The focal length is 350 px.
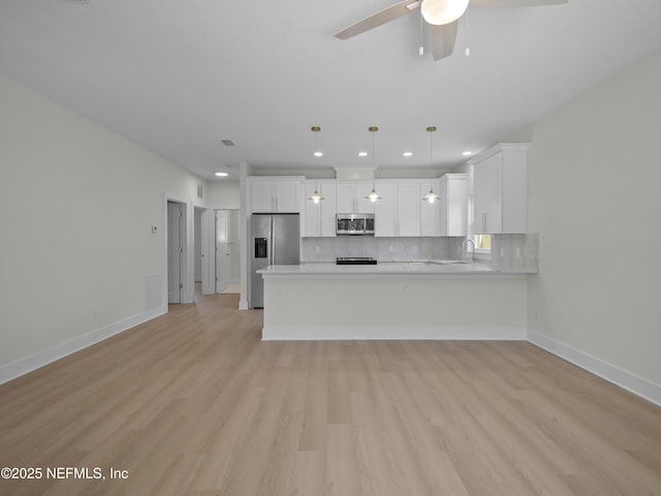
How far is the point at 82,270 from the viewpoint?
13.4ft

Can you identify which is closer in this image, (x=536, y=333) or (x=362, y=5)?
(x=362, y=5)

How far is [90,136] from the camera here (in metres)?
4.20

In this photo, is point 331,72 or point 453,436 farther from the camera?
point 331,72

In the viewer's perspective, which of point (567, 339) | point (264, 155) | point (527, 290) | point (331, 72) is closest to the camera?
point (331, 72)

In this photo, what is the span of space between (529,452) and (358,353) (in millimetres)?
2010

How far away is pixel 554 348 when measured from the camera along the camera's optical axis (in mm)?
3896

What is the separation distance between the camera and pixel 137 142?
513cm

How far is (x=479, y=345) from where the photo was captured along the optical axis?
4.18 metres

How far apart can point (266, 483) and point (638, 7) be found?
355cm

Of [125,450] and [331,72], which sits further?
[331,72]

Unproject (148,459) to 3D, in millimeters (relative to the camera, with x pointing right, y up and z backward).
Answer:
(-1027, -1190, -1970)

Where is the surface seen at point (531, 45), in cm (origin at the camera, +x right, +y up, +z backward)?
(151, 152, -263)

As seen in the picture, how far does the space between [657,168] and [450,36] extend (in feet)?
6.69

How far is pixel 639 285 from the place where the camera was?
9.42 feet

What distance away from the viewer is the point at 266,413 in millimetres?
2502

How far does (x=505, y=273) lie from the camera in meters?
4.29

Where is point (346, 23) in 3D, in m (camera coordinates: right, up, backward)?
(0.11, 1.52, -2.37)

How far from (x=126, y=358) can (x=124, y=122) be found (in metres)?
2.78

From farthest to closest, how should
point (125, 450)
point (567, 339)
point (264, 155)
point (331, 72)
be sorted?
1. point (264, 155)
2. point (567, 339)
3. point (331, 72)
4. point (125, 450)

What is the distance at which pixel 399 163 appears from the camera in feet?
21.6

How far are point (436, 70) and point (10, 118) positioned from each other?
12.6 feet

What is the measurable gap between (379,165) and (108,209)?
14.9 ft
